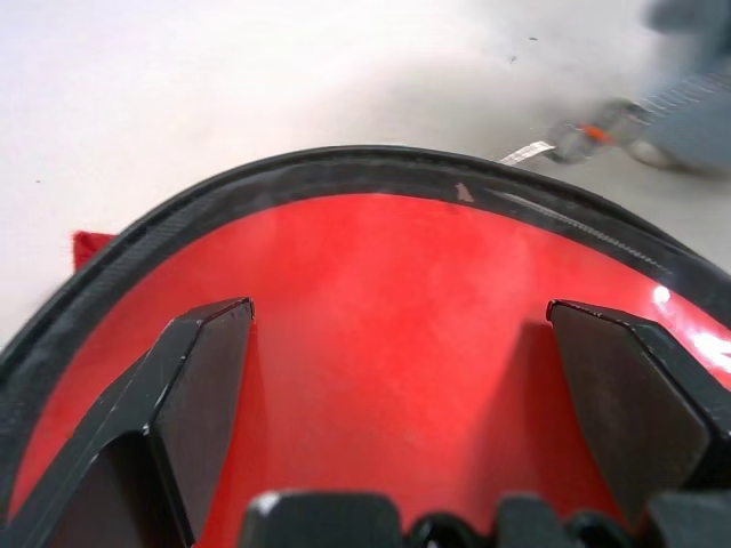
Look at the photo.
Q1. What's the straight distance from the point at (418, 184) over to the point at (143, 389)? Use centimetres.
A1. distance from the point at (418, 184) to the point at (143, 389) is roughly 9.2 cm

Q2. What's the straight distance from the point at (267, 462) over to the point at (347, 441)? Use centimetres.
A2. distance from the point at (267, 462) to the point at (347, 441) is roughly 1.7 cm

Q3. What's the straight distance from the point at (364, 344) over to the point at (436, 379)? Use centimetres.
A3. distance from the point at (364, 344) to the point at (436, 379) is roughly 1.8 cm

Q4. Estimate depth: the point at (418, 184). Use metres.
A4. The range from the camera to the point at (418, 184) is 0.130 m.

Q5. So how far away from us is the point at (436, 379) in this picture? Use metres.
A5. The estimated depth of the point at (436, 379) from the camera is 0.102 m.

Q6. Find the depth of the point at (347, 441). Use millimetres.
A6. The camera sees the point at (347, 441) at a depth of 94 mm.

